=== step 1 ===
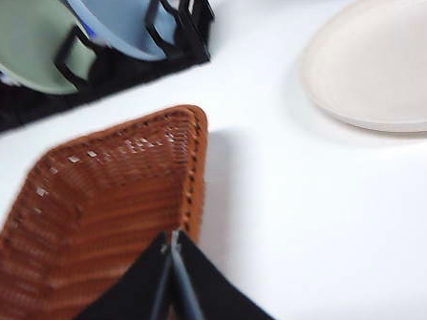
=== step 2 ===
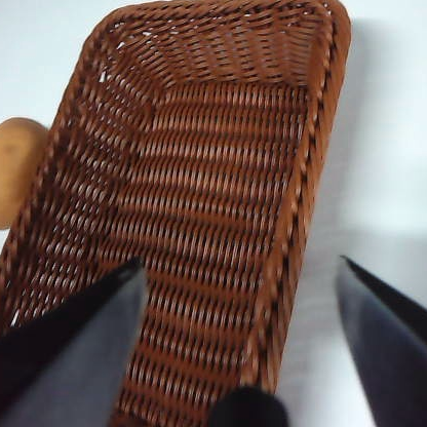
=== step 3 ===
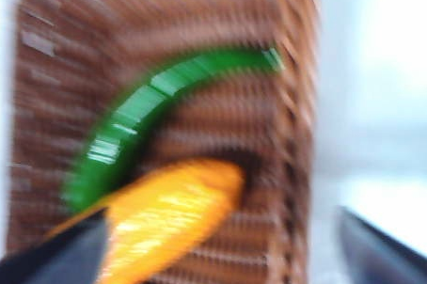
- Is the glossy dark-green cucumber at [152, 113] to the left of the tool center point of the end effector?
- Yes
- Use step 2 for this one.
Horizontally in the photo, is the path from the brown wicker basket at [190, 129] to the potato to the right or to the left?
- Left
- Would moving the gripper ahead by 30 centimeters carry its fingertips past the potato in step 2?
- Yes
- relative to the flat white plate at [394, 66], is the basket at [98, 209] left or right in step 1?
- Left
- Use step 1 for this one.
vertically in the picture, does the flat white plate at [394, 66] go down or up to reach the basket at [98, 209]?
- Down
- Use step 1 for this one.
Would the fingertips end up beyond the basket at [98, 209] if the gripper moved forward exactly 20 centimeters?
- No
